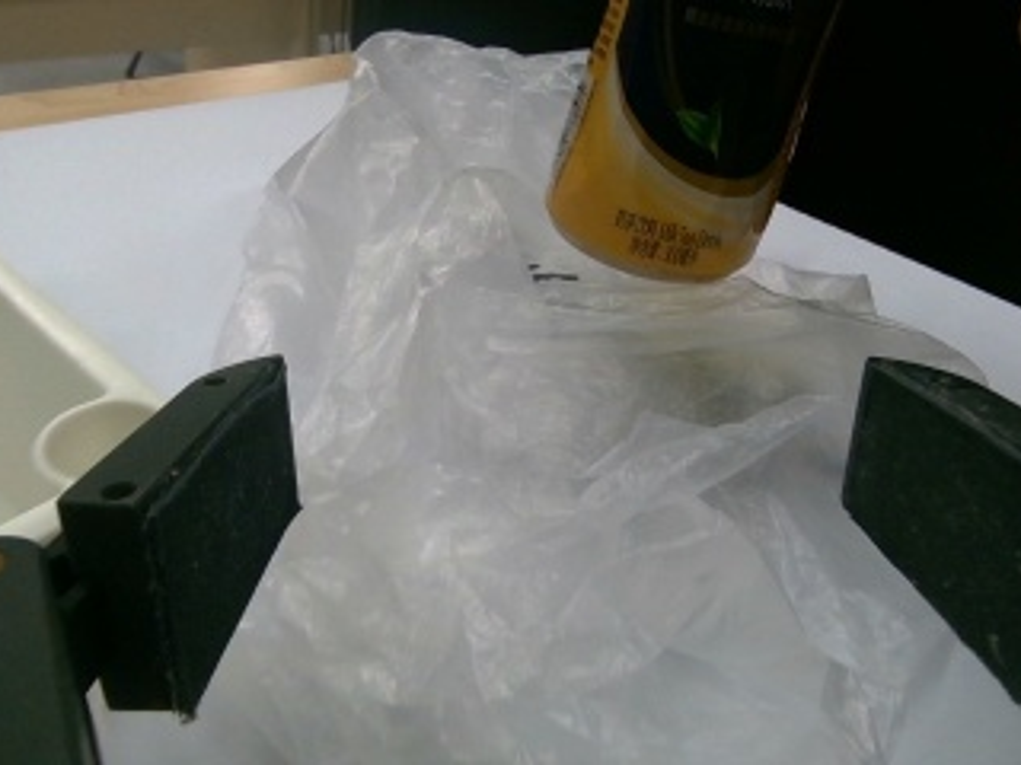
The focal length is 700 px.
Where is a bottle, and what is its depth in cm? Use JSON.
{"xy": [690, 97], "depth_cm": 15.1}
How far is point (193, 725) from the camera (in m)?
0.145
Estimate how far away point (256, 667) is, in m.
0.152
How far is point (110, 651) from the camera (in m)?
0.068
